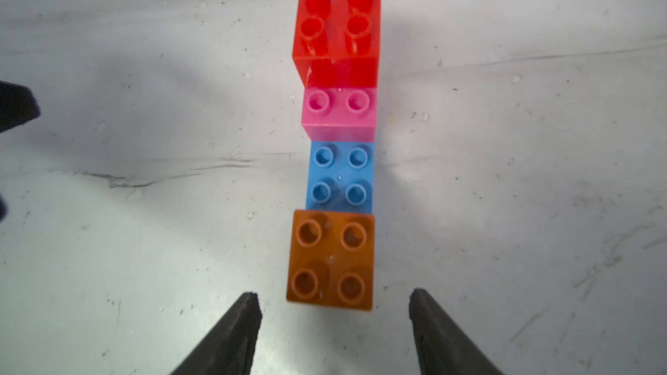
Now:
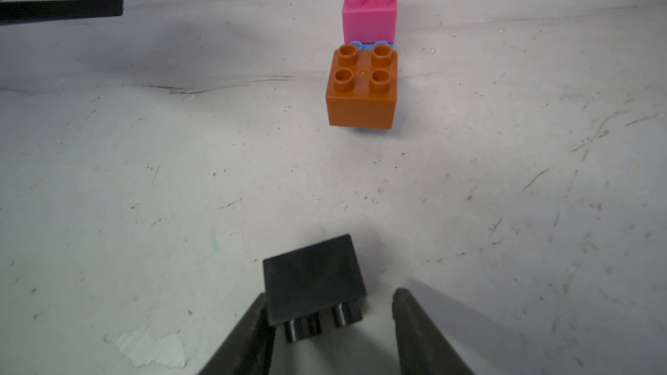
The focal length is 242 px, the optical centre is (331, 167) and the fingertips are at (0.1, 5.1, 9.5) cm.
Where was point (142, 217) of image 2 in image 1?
[116, 366]
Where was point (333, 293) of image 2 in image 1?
out of view
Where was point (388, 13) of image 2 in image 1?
[363, 129]
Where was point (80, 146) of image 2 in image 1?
[25, 268]
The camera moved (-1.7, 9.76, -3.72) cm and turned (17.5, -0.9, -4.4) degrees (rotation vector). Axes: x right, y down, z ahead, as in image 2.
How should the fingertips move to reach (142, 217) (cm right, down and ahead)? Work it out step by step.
Same point in image 1: (116, 366)
Lens distortion: small
Corrected for the turn = (116, 366) rotated by (-17.5, 0.9, 4.4) degrees = (18, 504)
Parallax in y = 504 - 217 = 287 px
Pixels from centre = 504 - 167 = 337 px
Depth = (focal length · move down - pixels from centre · move ahead) / parallax = (242 · 9.76 - 337 · (-3.72)) / 287 = (2361.92 - (-1253.64)) / 287 = 3615.56 / 287 = 12.6 cm
Right of the camera = (x - centre x) · depth / focal length = (142 - 331) · 12.6 / 242 = -9.8 cm
Down from the camera = (y - centre y) · depth / focal length = (217 - 167) · 12.6 / 242 = 2.6 cm
From the fingertips = (right, down, depth) - fingertips = (-9.8, 2.6, 12.6) - (0.1, 5.1, 9.5) = (-9.9, -2.5, 3.1) cm
Between the fingers? no
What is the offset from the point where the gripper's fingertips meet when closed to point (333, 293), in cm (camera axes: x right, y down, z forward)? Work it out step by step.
Same point in image 1: out of view, so can't triangulate
Estimated depth ≈ 7.9 cm
Right of the camera ≈ 0.1 cm
Down from the camera ≈ 3.9 cm
From the fingertips = (right, down, depth) - fingertips = (0.1, 3.9, 7.9) - (0.1, 5.1, 9.5) = (0.0, -1.2, -1.6) cm
Between the fingers? maybe
